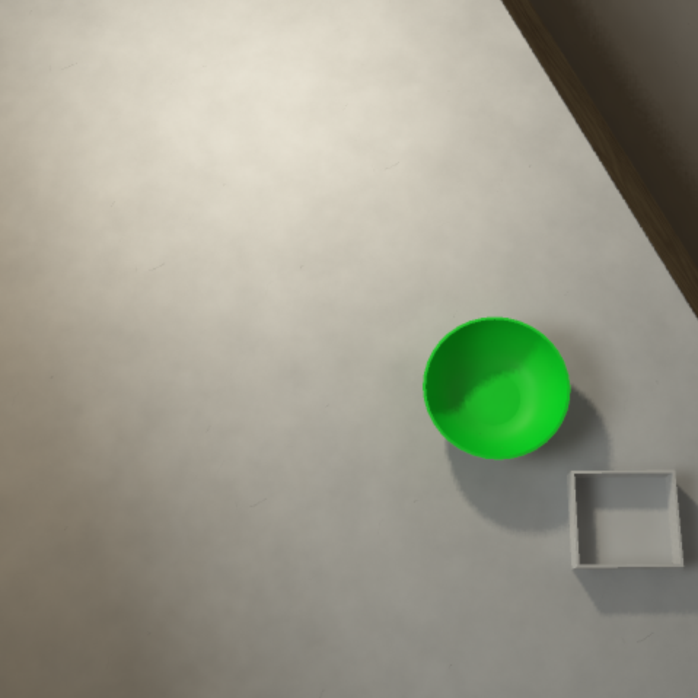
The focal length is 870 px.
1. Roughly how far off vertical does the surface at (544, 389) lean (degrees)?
approximately 44 degrees
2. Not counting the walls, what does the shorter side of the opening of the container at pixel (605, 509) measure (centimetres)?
approximately 8.7 cm
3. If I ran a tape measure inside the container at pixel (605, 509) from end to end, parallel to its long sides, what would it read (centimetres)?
approximately 9.7 cm
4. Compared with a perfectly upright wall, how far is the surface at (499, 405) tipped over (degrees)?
approximately 90 degrees
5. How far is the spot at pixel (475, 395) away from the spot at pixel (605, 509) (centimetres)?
approximately 17.3 cm
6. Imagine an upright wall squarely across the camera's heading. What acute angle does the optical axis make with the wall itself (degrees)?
approximately 18 degrees
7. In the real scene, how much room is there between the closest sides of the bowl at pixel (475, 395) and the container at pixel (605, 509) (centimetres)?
approximately 4.0 cm
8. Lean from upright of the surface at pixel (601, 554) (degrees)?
approximately 90 degrees
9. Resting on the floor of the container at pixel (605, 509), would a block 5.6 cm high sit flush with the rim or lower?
no
